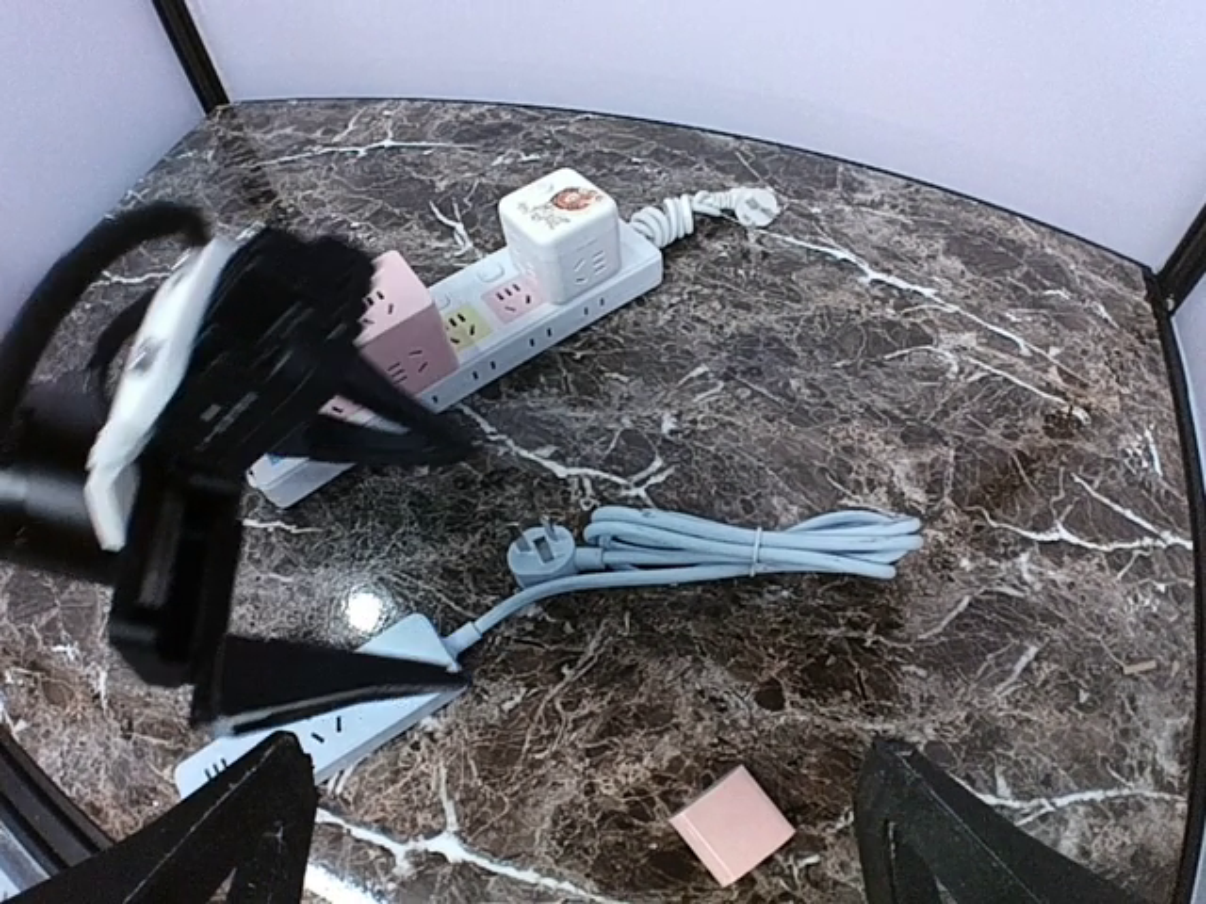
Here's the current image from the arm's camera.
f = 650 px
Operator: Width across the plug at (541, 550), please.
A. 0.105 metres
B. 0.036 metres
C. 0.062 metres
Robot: B. 0.036 metres
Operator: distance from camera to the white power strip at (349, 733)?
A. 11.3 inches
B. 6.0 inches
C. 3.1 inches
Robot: A. 11.3 inches
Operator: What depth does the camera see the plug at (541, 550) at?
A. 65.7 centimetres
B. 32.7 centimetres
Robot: B. 32.7 centimetres
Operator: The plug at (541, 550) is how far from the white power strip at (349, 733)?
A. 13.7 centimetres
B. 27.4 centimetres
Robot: A. 13.7 centimetres
